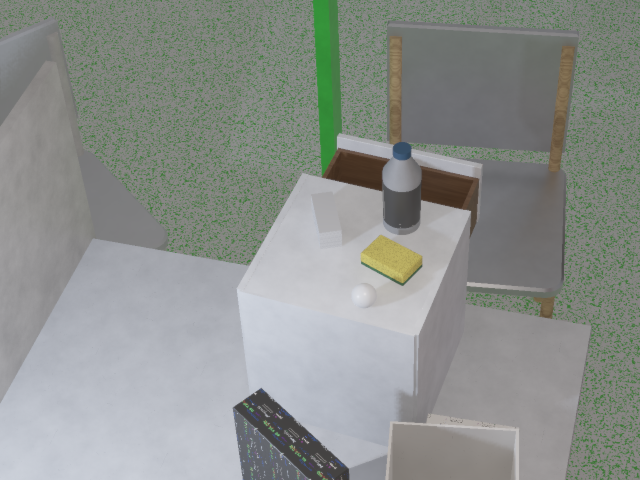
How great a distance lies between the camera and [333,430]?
223.8cm

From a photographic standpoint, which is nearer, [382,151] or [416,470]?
[416,470]

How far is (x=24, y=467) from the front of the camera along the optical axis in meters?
2.21

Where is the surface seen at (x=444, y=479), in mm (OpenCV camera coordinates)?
(204, 392, 2129)

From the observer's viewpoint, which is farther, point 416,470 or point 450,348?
point 450,348

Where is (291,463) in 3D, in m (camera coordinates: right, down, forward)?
(-0.041, 0.318, 1.847)

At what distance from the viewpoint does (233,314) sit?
2441 millimetres

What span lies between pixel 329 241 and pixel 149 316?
49.2 cm

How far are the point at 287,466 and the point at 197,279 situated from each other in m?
0.72

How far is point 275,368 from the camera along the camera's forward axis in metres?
2.17

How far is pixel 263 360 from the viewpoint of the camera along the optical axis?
217.1 centimetres

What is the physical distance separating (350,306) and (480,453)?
1.037ft

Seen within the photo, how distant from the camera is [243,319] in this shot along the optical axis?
2.11 meters

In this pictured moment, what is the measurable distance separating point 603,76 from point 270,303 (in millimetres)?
2319

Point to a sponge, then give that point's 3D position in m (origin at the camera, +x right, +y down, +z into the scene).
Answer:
[391, 260], at (0.114, 0.033, 2.065)

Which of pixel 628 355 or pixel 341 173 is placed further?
pixel 628 355

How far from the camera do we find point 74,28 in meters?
4.37

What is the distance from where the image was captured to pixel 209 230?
365.5cm
